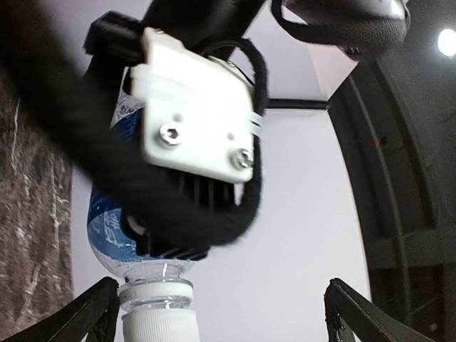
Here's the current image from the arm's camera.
Operator: Determine the vector, in meters, from the camera's origin to the bottle, with components along x right, y down, z forward.
Robot: (-0.023, 0.043, 0.074)
